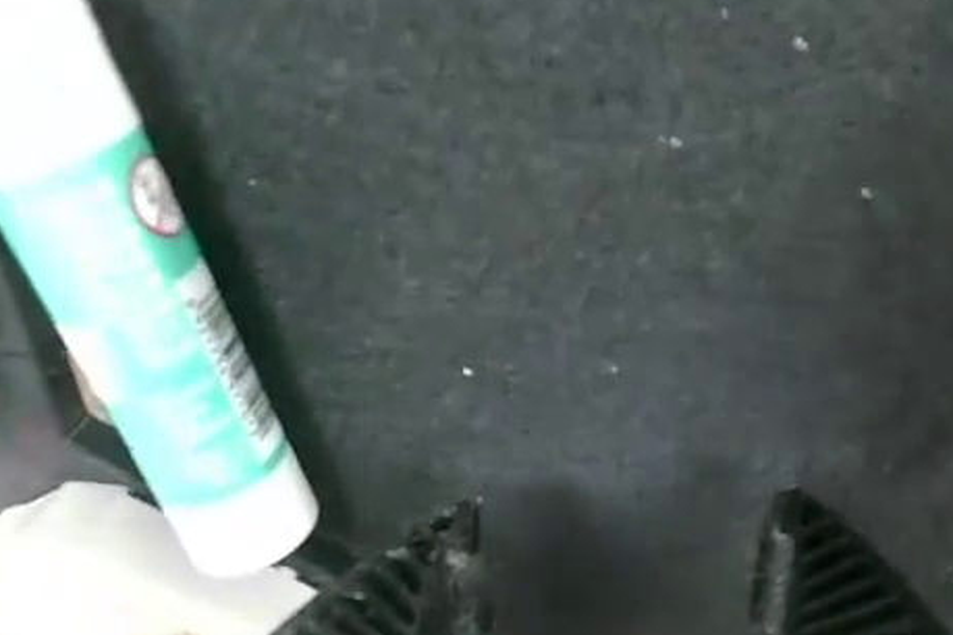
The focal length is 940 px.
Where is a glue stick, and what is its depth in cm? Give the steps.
Pixel: (125, 274)
Edges: (36, 292), (184, 222)
Size in pixels = √((184 − 36)² + (292 − 222)²) = 164 px
Actual size ≈ 1.9 cm
Depth = focal length × actual size ÷ size in pixels = 940 × 1.9 ÷ 164 = 10.9 cm
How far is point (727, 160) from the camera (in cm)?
11.3
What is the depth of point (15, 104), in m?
0.102
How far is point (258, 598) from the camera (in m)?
0.151
